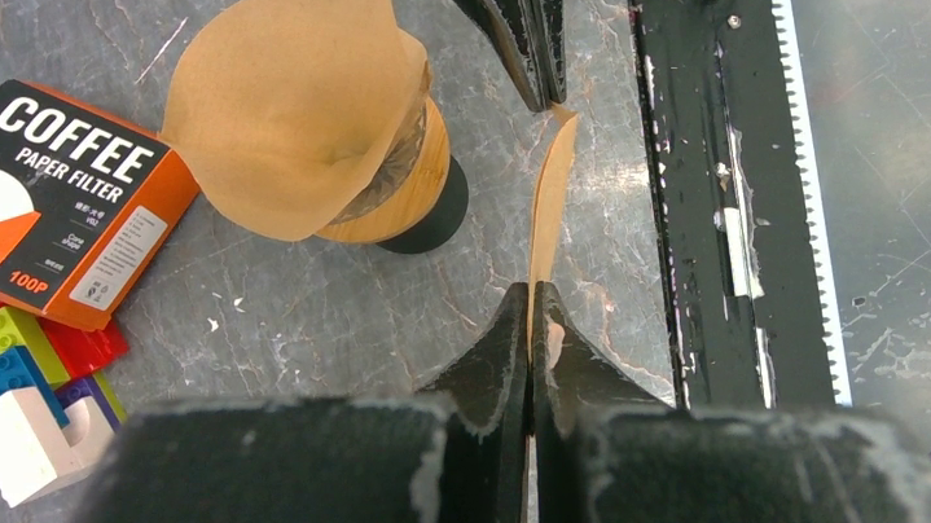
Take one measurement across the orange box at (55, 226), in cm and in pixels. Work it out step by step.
Physical span ≈ 14.2 cm
Edges: (22, 308), (104, 112)
Span in the image = √((104 - 22)² + (308 - 112)²) = 212 px
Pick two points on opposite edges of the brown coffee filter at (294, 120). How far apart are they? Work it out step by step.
Physical span ≈ 10.3 cm
Edges: (174, 150), (427, 88)
Span in the image = √((427 - 174)² + (150 - 88)²) = 260 px
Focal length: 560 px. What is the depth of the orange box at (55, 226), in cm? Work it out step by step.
Depth = focal length · physical span / span in the image = 560 · 14.2 / 212 = 37.5 cm
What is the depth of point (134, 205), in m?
0.382
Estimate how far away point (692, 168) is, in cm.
45.1
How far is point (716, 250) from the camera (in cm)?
44.1
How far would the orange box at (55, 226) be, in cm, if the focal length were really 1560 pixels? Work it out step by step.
Depth = focal length · physical span / span in the image = 1560 · 14.2 / 212 = 104.5 cm
